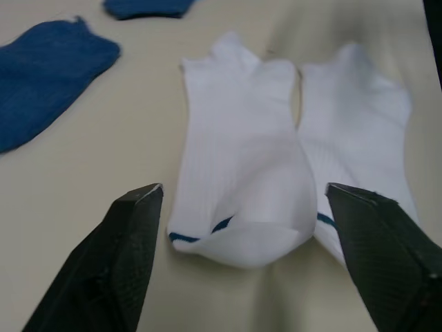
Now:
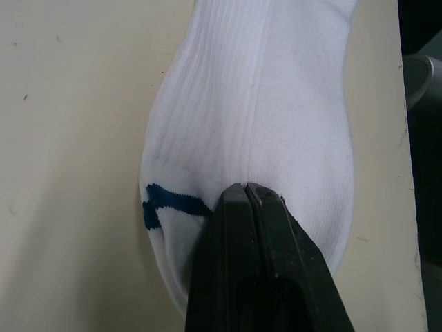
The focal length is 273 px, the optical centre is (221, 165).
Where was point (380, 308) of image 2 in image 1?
out of view
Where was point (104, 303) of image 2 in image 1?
[272, 285]
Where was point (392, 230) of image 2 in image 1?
out of view
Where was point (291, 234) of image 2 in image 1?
on the gripper
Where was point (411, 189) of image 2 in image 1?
out of view
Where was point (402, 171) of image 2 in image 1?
out of view
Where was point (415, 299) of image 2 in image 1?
out of view
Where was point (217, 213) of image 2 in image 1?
on the gripper
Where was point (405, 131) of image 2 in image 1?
out of view
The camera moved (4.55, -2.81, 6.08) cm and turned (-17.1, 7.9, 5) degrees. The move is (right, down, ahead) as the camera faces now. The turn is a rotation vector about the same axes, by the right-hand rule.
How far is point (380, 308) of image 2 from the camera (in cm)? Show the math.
In image 1: out of view, so can't triangulate
Estimated depth ≈ 9.6 cm
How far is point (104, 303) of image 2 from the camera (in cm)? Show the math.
In image 1: (272, 285)
Lens distortion: small
Corrected for the turn = (272, 285) rotated by (17.1, -7.9, -5) degrees = (237, 193)
Disparity in x = 237 - 104 = 133 px
Pixels from centre = 237 - 221 = 16 px
Depth = (focal length × move right - pixels from centre × move ahead) / disparity = (273 × 4.55 - 16 × 6.08) / 133 = (1242.15 - 97.28) / 133 = 1144.87 / 133 = 8.6 cm
